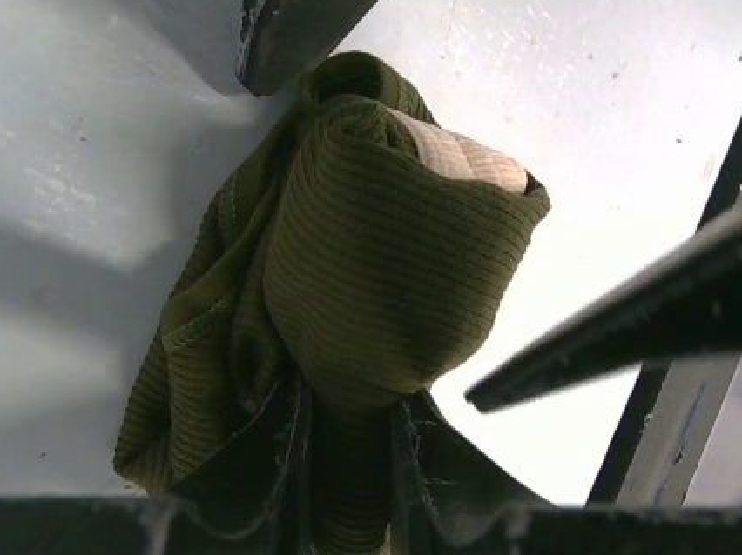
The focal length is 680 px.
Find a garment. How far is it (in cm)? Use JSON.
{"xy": [349, 265], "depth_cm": 11.2}
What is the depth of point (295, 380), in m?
0.130
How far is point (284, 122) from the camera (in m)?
0.139
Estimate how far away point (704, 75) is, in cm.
30.0
